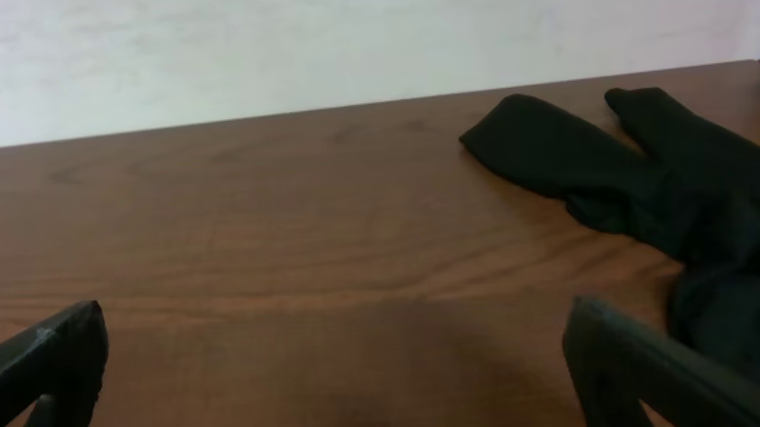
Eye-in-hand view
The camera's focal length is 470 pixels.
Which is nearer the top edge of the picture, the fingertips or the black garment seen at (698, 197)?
The black garment seen at (698, 197) is nearer the top of the picture than the fingertips.
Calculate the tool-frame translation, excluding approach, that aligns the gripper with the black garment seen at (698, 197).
Go 25.3 centimetres to the right and 8.2 centimetres down.
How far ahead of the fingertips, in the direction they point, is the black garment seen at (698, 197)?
Approximately 21.2 centimetres.
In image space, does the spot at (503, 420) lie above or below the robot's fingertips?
In the camera image, the spot at (503, 420) is below the robot's fingertips.
